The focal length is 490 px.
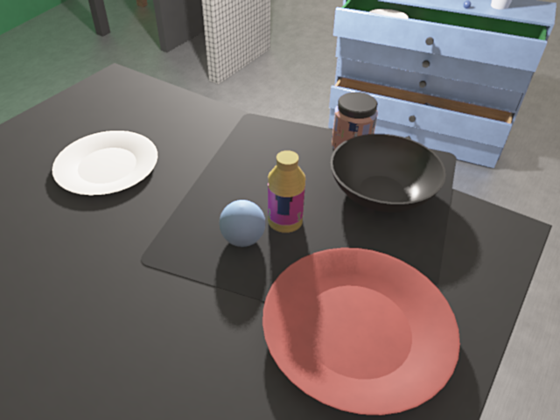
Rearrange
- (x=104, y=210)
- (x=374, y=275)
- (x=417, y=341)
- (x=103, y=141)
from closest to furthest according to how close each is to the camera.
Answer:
(x=417, y=341) < (x=374, y=275) < (x=104, y=210) < (x=103, y=141)

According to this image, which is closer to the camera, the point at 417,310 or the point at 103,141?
the point at 417,310

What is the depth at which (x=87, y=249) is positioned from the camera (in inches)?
28.09

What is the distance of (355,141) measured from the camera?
836 millimetres

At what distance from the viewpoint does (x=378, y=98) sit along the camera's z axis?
6.305ft

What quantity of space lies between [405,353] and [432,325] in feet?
0.168

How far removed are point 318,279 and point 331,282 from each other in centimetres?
1.8

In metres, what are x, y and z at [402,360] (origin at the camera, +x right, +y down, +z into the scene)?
(0.144, 0.178, 0.592)

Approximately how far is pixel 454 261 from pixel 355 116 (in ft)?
0.917

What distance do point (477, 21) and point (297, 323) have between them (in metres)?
1.536

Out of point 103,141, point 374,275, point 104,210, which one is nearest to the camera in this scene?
point 374,275

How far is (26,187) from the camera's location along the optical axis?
81.1cm

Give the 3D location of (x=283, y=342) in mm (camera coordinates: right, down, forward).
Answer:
(4, 159, 591)

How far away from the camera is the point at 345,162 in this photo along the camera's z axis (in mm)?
829

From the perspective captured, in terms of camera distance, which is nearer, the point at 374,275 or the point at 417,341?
the point at 417,341

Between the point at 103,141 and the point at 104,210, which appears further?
the point at 103,141

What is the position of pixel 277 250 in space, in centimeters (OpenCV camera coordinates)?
(-0.3, 5.9, 71.9)

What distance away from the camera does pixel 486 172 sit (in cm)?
193.0

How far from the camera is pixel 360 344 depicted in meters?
0.606

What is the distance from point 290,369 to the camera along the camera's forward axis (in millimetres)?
560

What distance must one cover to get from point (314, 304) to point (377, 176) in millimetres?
290

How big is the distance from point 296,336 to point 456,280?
243 mm

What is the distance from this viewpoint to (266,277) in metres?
0.682
